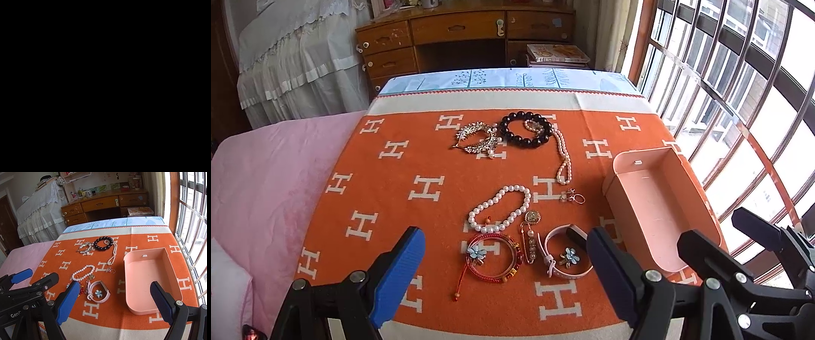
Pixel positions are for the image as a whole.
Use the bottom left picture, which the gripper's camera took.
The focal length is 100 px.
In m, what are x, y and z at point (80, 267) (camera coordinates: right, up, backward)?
(-0.094, -0.044, -0.387)

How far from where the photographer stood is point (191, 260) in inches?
23.69

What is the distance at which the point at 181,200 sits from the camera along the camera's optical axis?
0.613 m

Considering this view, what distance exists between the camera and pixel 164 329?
154 mm

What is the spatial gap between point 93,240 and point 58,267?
0.219m

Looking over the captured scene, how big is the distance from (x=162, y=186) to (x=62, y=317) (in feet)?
2.886

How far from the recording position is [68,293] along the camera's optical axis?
0.088 m

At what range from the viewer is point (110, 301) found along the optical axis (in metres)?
0.256

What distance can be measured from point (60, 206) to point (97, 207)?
0.629m

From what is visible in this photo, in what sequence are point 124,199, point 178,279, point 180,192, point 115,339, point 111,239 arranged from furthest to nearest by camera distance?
point 124,199 → point 180,192 → point 111,239 → point 178,279 → point 115,339

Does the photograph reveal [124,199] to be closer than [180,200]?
No

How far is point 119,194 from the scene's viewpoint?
3.352ft

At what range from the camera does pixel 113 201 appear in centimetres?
109.9

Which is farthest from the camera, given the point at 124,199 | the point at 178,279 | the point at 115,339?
the point at 124,199

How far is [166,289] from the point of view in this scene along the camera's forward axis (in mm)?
226

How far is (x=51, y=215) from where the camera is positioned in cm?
129.4

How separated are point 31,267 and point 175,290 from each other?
95.9 cm

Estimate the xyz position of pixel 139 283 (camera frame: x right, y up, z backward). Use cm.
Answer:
(10.7, -8.3, -27.0)

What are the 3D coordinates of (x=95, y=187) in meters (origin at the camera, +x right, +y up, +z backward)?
(-0.183, 1.207, -1.429)

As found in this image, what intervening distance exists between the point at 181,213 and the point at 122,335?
1119mm

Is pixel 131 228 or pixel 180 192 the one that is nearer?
pixel 131 228

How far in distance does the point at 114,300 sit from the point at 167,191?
0.834 meters
